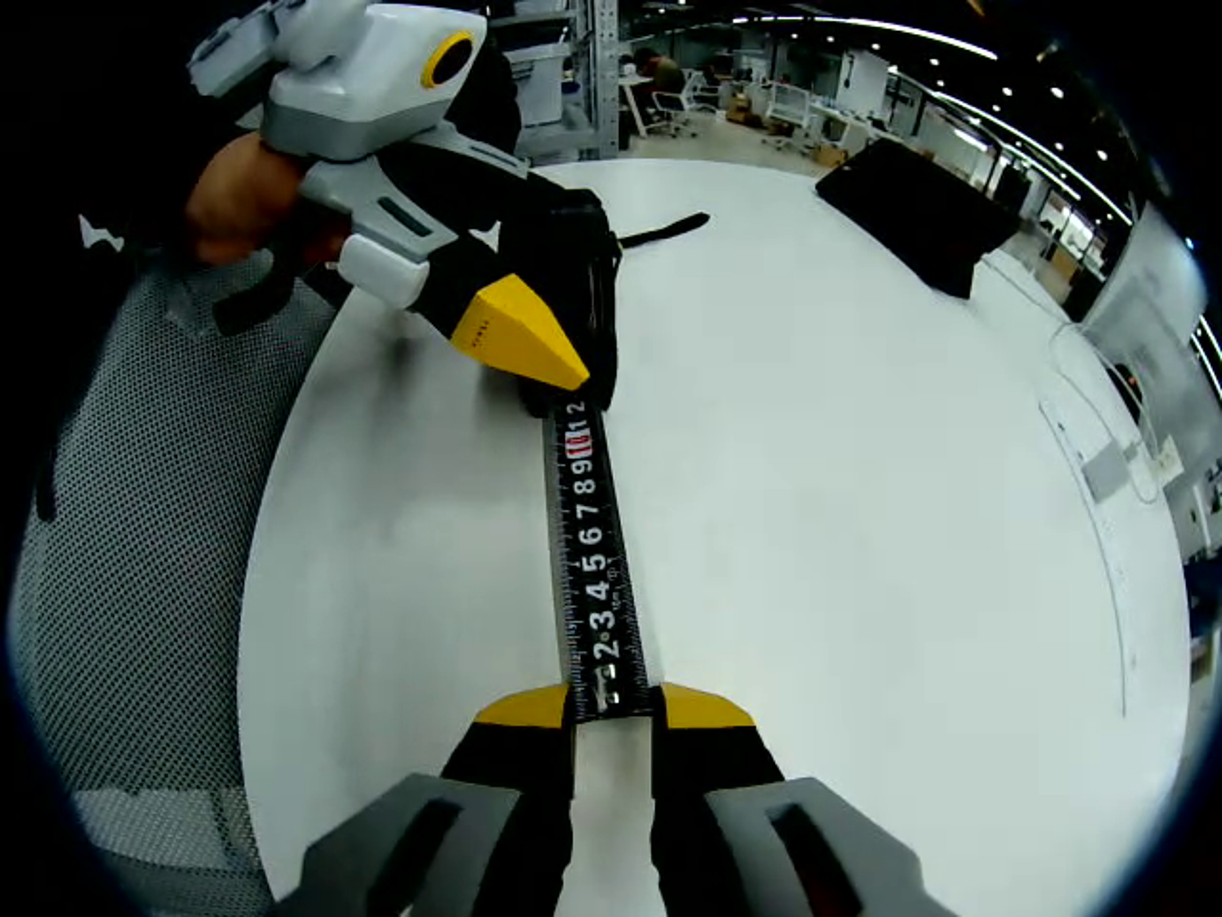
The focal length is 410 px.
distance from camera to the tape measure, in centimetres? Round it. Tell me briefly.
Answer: 11 cm or so.
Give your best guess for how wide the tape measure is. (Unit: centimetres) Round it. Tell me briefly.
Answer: About 2 cm, judging by the image.
